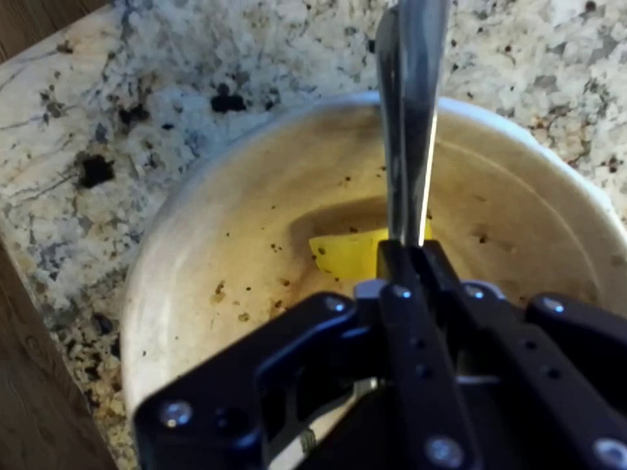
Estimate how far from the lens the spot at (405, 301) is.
12.3 centimetres
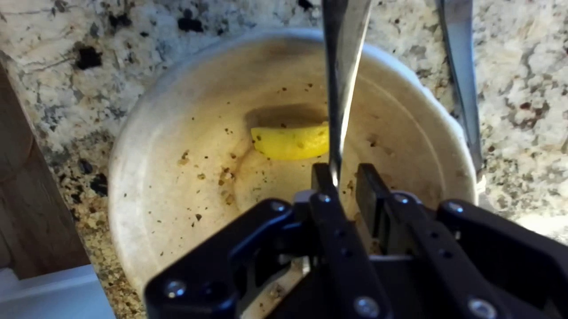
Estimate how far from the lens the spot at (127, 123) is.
17.3 centimetres
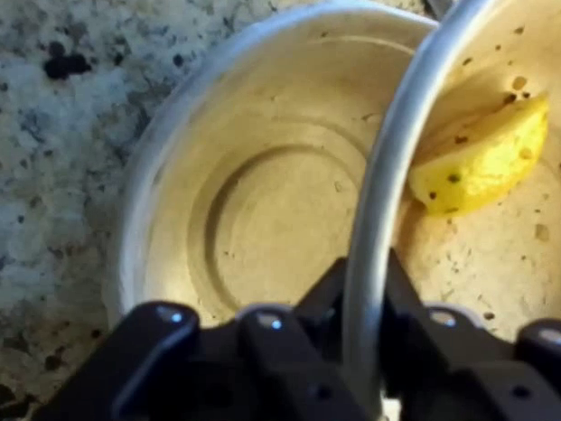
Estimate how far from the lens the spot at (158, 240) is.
25.7 centimetres
